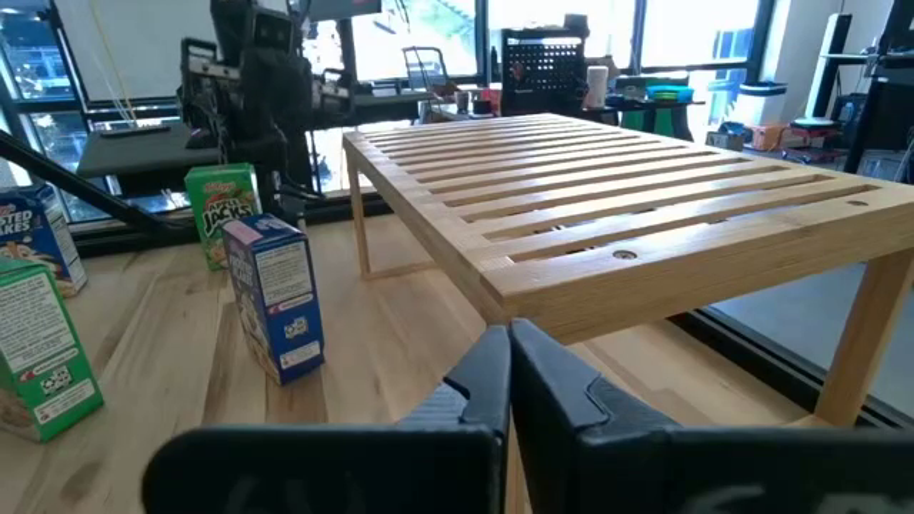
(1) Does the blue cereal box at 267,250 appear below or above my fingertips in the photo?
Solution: Above.
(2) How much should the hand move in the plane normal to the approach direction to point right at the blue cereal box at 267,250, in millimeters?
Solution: Left by 155 millimetres, then down by 58 millimetres.
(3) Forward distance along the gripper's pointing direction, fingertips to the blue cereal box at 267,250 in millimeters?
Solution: Approx. 219 millimetres.
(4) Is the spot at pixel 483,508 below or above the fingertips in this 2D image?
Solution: Below.
